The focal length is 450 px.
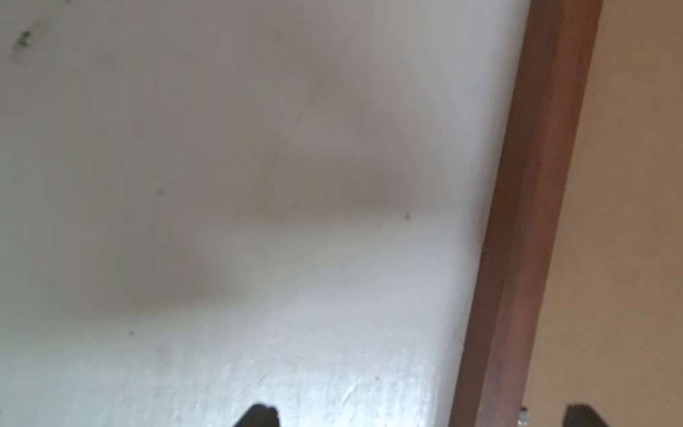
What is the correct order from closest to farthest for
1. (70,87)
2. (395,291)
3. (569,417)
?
1. (569,417)
2. (70,87)
3. (395,291)

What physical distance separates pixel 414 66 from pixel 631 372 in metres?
0.132

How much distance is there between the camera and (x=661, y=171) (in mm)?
142

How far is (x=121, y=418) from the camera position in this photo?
13.0 centimetres

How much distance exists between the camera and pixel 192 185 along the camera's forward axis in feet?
0.402

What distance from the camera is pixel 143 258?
0.406 ft

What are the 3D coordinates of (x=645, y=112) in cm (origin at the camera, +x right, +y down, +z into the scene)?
(10.5, -3.2, 13.7)

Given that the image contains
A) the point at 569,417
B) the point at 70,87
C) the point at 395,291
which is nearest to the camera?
the point at 569,417

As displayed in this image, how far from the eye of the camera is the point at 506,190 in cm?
13.2

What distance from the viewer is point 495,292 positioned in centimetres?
13.4

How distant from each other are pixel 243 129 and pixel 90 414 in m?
0.076

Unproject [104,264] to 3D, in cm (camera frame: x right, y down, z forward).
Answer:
(-5.6, 1.1, 12.3)

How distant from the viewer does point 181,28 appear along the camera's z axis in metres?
0.116

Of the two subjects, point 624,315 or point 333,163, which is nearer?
point 333,163

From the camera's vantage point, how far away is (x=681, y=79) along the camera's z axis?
0.137 metres

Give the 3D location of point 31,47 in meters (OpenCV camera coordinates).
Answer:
(-0.068, -0.036, 0.113)

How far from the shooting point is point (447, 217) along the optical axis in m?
0.135

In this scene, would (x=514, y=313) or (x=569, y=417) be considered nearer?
(x=569, y=417)

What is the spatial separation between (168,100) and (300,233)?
4.5 cm

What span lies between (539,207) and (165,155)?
10.4 centimetres

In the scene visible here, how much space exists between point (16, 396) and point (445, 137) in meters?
0.122

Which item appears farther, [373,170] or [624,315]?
[624,315]

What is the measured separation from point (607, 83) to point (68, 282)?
16.2 centimetres
